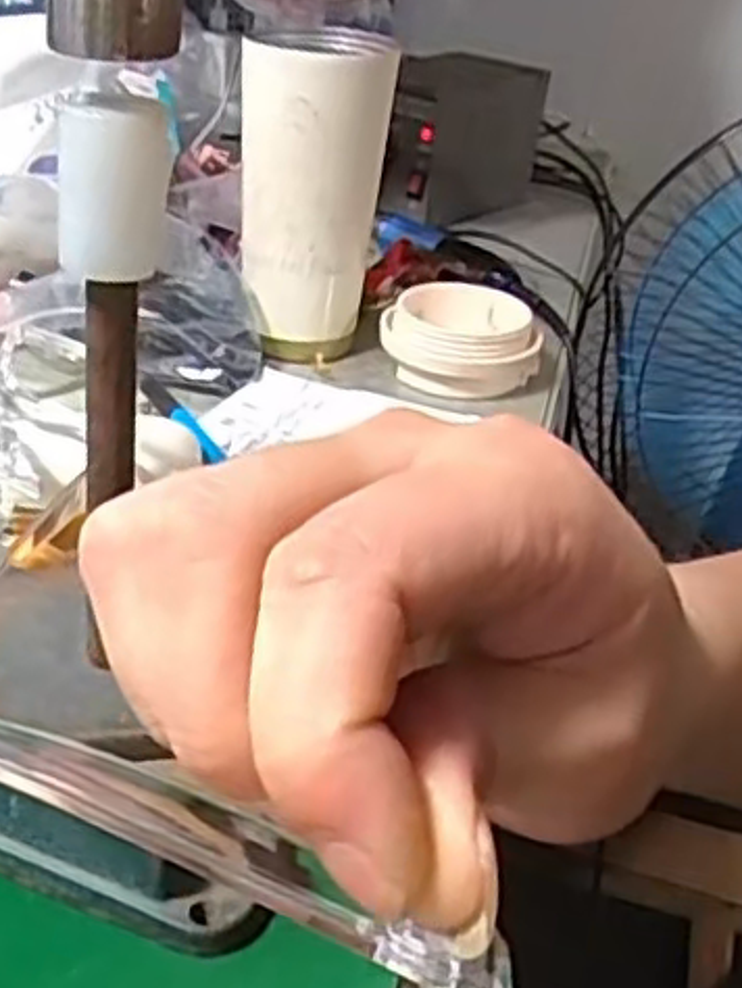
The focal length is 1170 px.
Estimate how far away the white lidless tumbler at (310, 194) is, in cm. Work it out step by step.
Endpoints: (321, 29), (317, 361)
Physical span ≈ 18.3 cm
Apparent span = √((321 - 317)² + (361 - 29)²) = 332 px
Distance from the camera = focal length × physical span / apparent span = 1170 × 18.3 / 332 = 64.5 cm
